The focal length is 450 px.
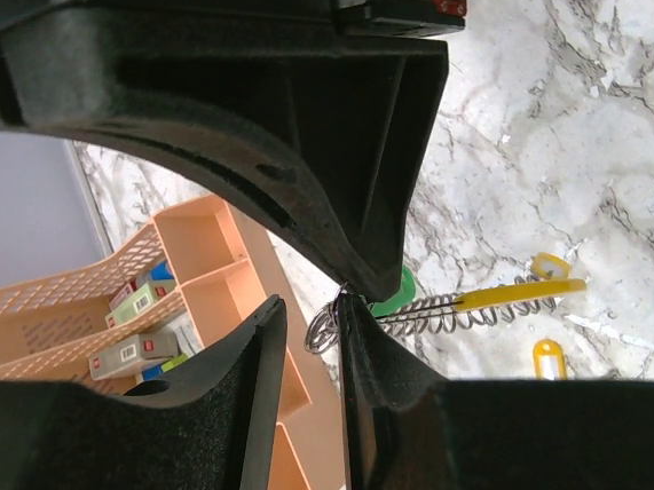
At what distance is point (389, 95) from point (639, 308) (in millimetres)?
306

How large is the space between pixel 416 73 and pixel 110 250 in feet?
2.215

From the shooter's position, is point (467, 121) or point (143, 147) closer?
point (143, 147)

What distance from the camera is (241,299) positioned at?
503 mm

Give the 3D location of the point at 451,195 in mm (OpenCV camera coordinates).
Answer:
(108, -43, 387)

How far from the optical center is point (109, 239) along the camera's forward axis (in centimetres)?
69.1

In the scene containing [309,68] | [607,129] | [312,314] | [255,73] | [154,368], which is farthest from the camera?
[154,368]

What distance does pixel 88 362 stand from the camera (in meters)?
0.598

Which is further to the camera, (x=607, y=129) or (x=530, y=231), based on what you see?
(x=530, y=231)

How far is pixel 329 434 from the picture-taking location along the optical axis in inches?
17.26

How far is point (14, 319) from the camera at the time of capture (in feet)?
1.844

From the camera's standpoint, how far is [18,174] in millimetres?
668

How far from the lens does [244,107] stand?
77mm

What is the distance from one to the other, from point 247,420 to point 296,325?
0.394 metres

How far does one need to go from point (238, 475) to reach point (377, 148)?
0.082m

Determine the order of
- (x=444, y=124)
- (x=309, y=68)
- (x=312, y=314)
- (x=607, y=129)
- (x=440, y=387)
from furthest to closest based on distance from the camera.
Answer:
(x=312, y=314)
(x=444, y=124)
(x=607, y=129)
(x=309, y=68)
(x=440, y=387)

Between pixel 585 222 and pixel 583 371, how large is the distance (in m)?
0.115

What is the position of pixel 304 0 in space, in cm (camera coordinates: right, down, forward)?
(-0.4, -4.2, 7.7)

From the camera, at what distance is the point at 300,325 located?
1.568 ft

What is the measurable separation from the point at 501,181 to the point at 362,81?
0.930 feet

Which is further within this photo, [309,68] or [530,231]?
[530,231]

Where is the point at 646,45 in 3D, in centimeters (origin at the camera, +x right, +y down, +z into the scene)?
(21.9, -13.7, 30.2)

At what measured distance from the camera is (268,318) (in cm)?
11.6
